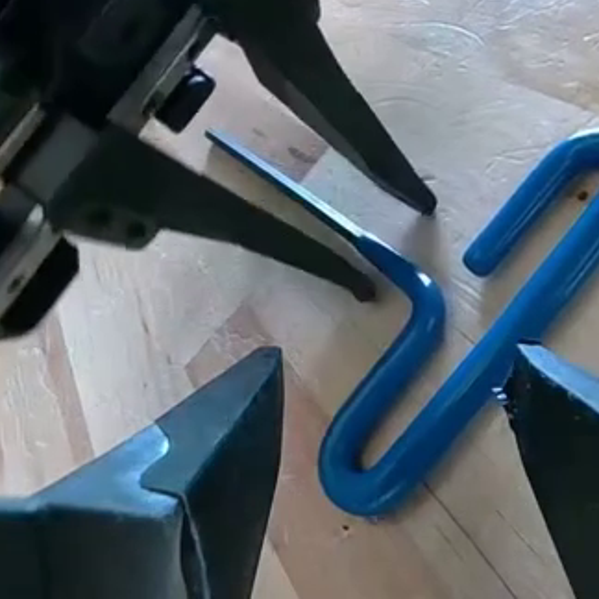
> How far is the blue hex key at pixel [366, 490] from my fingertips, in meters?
0.031
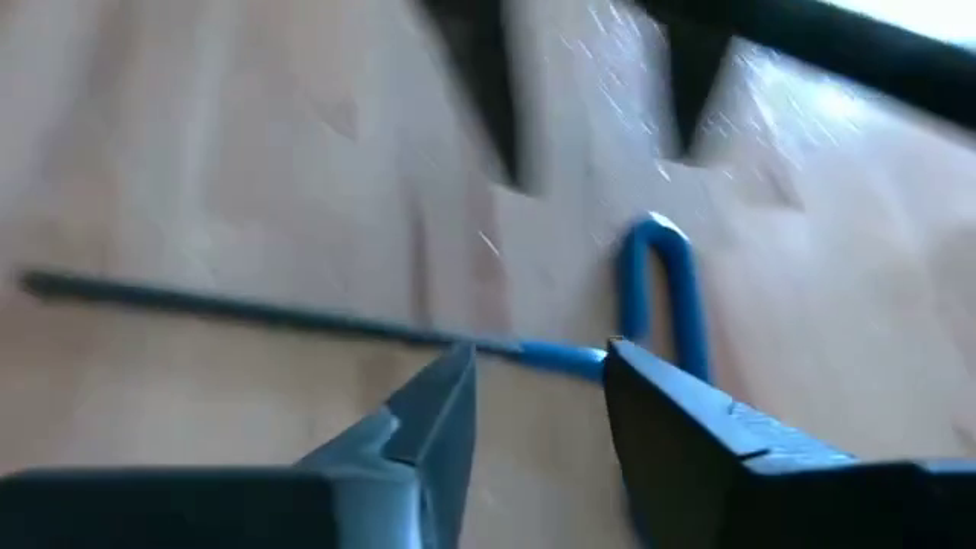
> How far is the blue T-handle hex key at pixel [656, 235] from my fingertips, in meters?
0.085
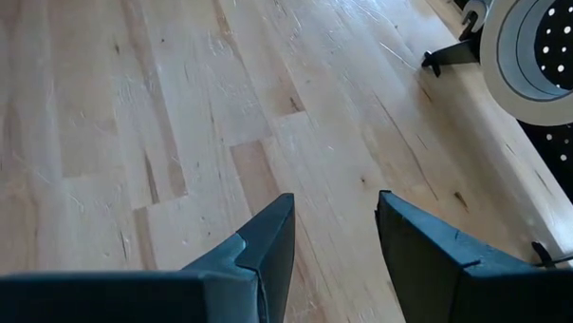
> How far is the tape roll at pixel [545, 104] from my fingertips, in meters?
0.202
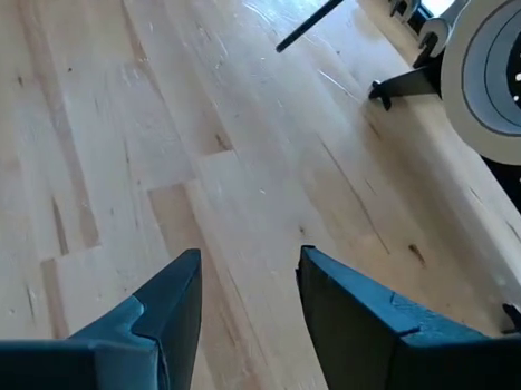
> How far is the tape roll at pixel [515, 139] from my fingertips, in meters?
0.215
